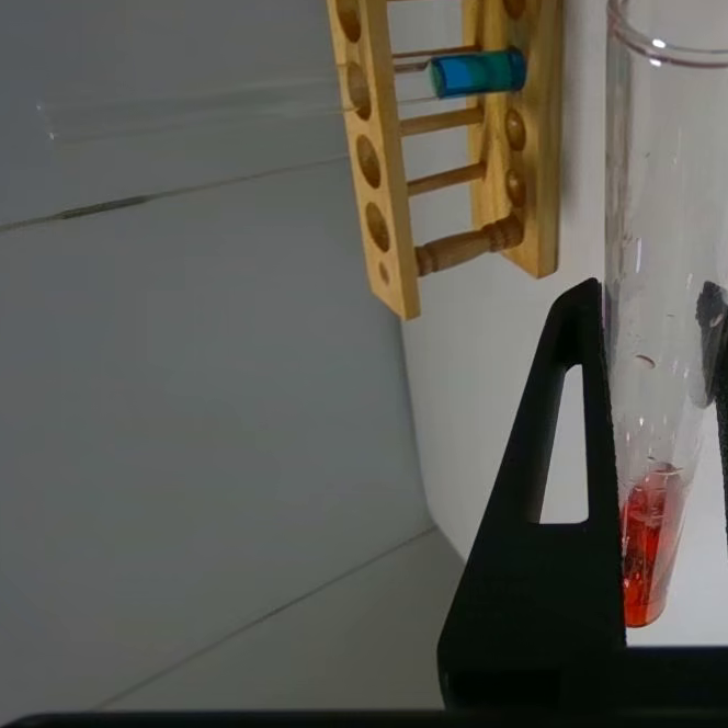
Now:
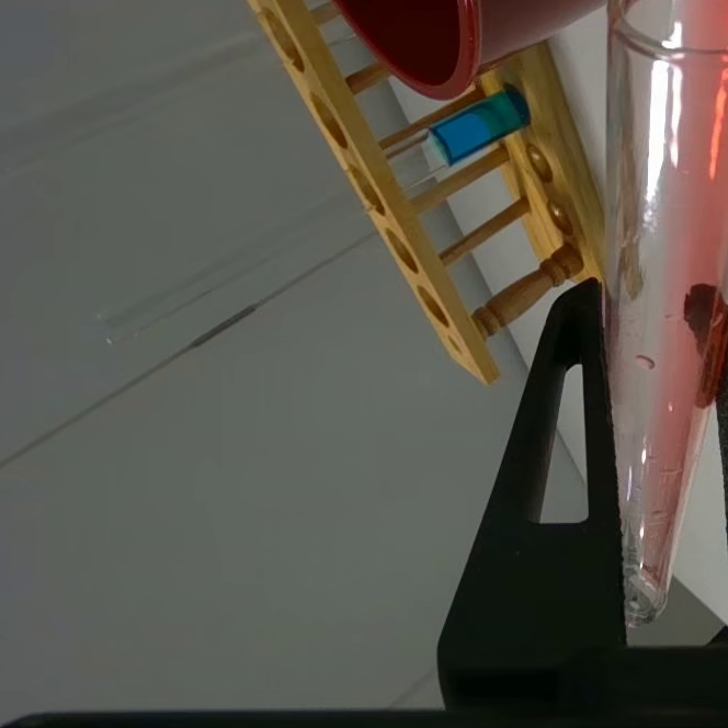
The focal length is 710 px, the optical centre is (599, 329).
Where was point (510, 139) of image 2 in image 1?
[492, 100]
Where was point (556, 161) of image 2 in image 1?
[534, 131]
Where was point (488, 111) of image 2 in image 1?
[483, 64]
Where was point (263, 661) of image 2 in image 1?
[15, 593]
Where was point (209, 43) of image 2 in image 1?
out of view
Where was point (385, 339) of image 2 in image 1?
[274, 276]
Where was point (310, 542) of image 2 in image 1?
[120, 469]
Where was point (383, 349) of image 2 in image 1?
[268, 285]
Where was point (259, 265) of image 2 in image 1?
[169, 157]
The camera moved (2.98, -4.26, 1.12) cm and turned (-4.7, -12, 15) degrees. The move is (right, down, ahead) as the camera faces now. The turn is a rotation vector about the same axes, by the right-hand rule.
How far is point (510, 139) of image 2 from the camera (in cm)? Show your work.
Match in image 1: (492, 100)
Lens distortion: small
With the camera's turn undone = (492, 100) rotated by (4.7, 12, -15) degrees = (575, 56)
Shift in y = 56 - 139 = -83 px
Pixels from centre = 56 - 329 = -273 px
Depth = (focal length × move down - pixels from centre × move ahead) / shift = (710 × (-4.26) - (-273) × 1.12) / (-83) = (-3024.6 - (-305.76)) / (-83) = -2718.84 / (-83) = 32.8 cm
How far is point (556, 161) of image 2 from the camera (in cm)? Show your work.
Match in image 1: (534, 131)
Lens distortion: small
With the camera's turn undone = (534, 131) rotated by (4.7, 12, -15) degrees = (624, 73)
Shift in y = 73 - 161 = -88 px
Pixels from centre = 73 - 329 = -256 px
Depth = (focal length × move down - pixels from centre × move ahead) / shift = (710 × (-4.26) - (-256) × 1.12) / (-88) = (-3024.6 - (-286.72)) / (-88) = -2737.88 / (-88) = 31.1 cm
